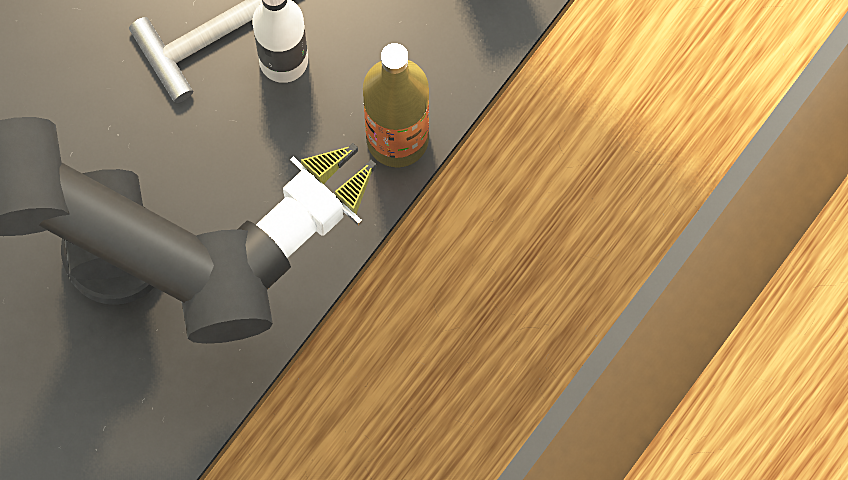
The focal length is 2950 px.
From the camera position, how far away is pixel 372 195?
3.55 meters

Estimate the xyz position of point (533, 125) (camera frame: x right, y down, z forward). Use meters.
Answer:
(0.161, -0.169, 4.344)

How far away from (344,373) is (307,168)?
972mm

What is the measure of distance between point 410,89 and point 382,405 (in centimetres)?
97.4

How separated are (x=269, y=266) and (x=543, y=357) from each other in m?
1.06

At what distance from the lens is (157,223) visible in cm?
321.0

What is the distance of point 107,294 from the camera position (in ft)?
11.42

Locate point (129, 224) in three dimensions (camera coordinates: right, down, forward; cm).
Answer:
(-31.8, -1.7, 318.9)

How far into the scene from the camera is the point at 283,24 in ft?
11.24

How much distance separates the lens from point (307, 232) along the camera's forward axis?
10.769ft

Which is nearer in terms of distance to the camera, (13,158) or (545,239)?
(13,158)

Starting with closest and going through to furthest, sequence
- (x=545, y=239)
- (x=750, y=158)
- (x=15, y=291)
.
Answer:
(x=750, y=158), (x=15, y=291), (x=545, y=239)

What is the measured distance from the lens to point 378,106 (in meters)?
3.37

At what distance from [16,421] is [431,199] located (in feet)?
3.31

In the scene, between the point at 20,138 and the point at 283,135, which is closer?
the point at 20,138

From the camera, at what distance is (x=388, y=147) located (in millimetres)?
3485

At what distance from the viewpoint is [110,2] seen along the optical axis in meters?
3.62

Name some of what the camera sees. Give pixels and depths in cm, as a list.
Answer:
- bottle [396,108]: 336.3 cm
